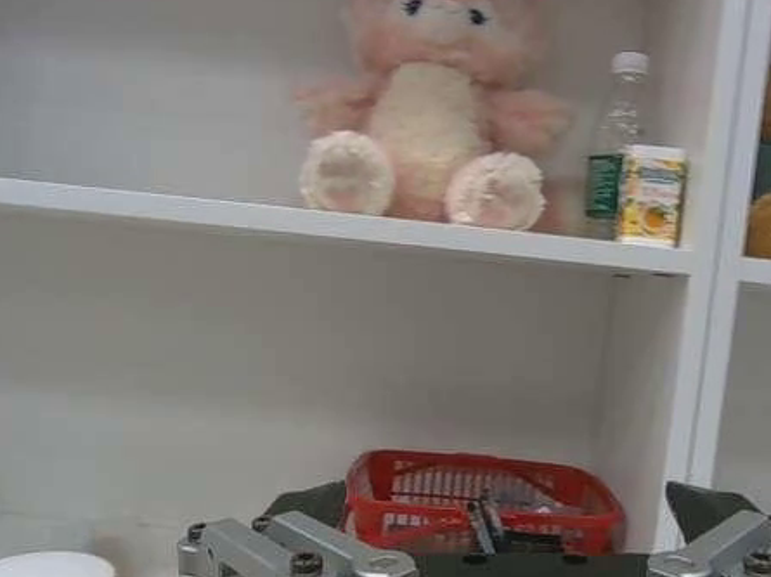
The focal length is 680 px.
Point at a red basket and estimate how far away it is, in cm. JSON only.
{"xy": [388, 520], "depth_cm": 57.9}
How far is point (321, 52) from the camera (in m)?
0.706
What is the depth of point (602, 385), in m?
0.743
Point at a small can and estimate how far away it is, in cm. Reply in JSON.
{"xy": [654, 170], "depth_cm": 52.8}
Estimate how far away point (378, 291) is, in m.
0.731
